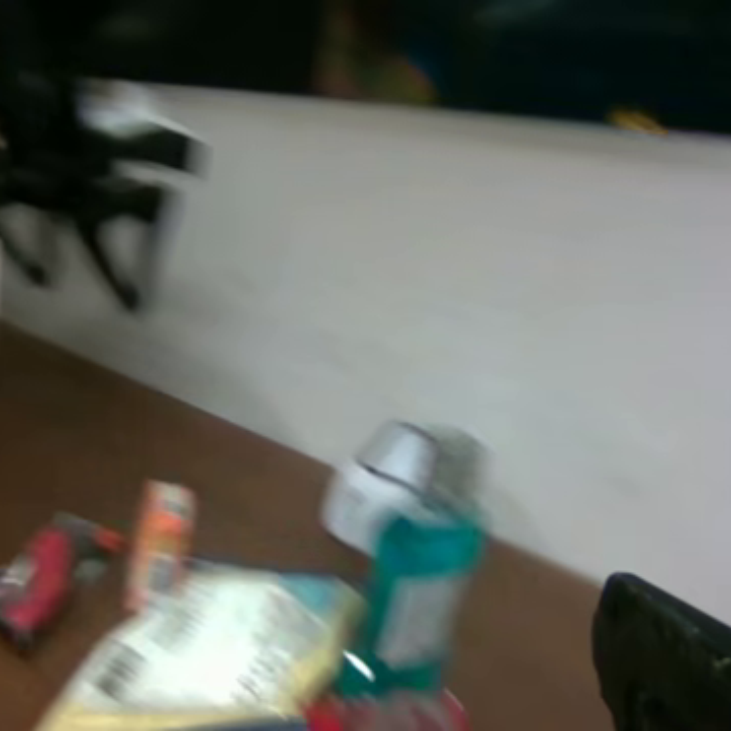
Looking down the gripper's axis, the fingertips are behind the bottle at (433,537) by 21 cm.
The left-right offset of the bottle at (433,537) with respect to the end effector is 9 cm to the right.
